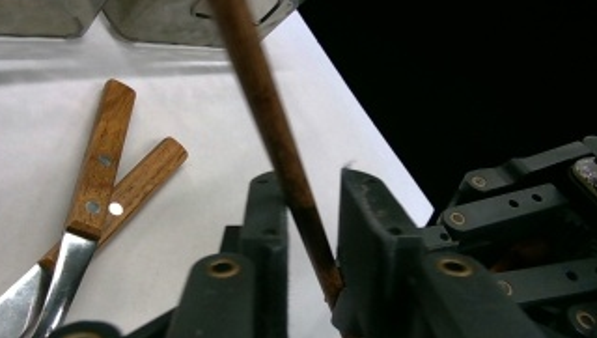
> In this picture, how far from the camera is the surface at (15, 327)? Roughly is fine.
Maybe 13 cm.
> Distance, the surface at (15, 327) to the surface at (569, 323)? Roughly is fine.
approx 17 cm
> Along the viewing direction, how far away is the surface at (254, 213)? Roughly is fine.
Close to 8 cm.
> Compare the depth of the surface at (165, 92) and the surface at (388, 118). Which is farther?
The farther one is the surface at (388, 118).
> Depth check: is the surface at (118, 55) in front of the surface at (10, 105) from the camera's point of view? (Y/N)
N.
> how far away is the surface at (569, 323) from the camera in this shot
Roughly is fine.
About 11 cm from the camera.
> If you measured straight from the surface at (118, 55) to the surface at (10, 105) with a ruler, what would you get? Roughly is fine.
Best guess: 8 cm.
